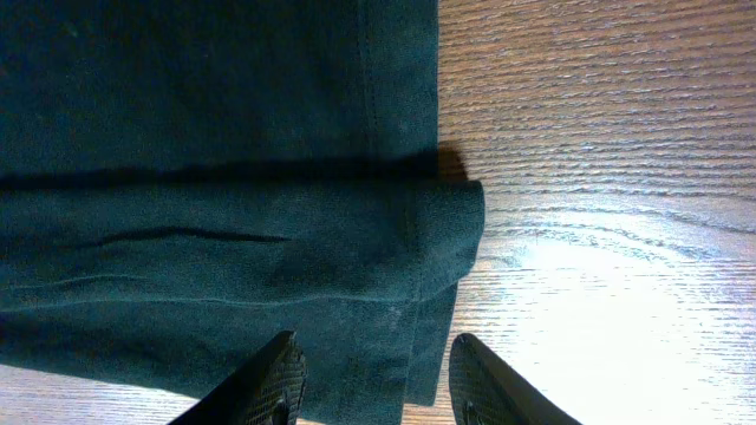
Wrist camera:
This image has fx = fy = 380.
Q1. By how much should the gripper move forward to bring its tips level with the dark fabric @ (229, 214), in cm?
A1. 5.6

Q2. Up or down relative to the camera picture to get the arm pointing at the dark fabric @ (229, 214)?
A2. up

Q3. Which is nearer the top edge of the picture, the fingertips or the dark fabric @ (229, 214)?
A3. the dark fabric @ (229, 214)

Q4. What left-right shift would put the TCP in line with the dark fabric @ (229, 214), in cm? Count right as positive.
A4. -5.4

